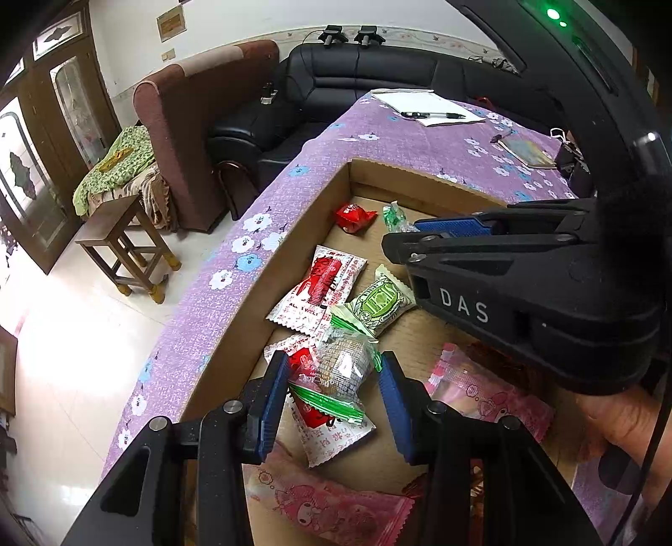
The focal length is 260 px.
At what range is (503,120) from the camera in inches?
16.21

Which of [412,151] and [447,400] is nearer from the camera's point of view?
[447,400]

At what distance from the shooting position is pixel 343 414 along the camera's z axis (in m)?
0.101

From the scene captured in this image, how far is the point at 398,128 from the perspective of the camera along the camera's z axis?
0.343m

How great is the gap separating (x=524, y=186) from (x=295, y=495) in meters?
0.398

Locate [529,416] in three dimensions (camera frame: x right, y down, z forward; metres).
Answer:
(0.109, 0.078, 0.098)

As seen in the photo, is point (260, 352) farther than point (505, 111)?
No

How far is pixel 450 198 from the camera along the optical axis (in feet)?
0.652

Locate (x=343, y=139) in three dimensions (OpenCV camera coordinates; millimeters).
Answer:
(10, -172, 302)

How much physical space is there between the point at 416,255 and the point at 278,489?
118 mm

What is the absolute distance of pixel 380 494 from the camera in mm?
88

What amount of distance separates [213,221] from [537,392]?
1504mm

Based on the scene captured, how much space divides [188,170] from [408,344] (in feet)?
4.001

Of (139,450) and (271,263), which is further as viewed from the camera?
(271,263)

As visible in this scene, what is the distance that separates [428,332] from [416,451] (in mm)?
99

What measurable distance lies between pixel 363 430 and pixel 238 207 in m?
1.382

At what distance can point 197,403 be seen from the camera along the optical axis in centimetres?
10.0

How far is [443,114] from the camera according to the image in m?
0.394

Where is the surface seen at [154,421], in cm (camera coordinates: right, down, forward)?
(-6.0, 4.8, 5.9)

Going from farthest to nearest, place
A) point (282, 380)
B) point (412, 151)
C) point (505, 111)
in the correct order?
point (505, 111), point (412, 151), point (282, 380)

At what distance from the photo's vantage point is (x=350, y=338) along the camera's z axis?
0.115m

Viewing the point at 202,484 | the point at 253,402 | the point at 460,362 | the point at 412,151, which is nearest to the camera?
the point at 202,484

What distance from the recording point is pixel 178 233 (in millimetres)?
1331
